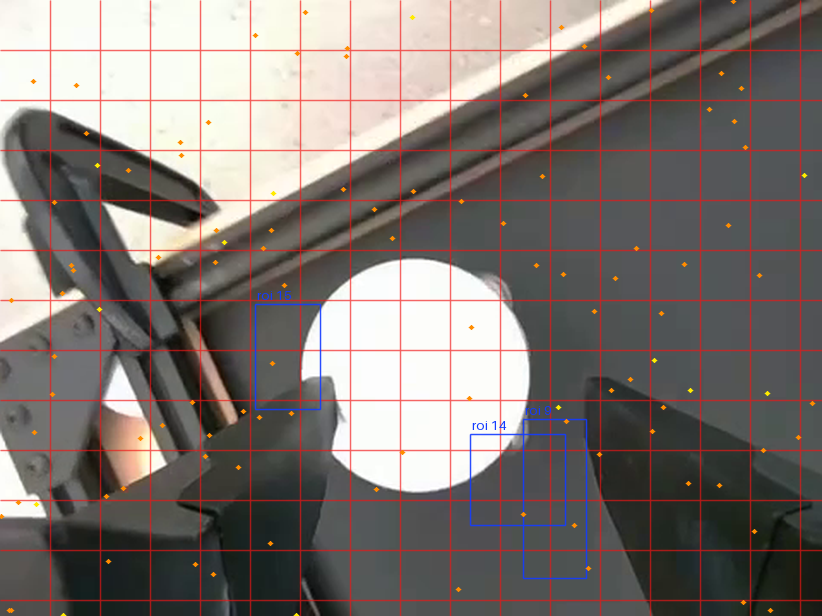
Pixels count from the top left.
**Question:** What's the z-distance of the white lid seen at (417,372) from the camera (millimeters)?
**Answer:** 108

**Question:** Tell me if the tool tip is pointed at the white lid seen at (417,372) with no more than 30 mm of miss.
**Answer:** yes

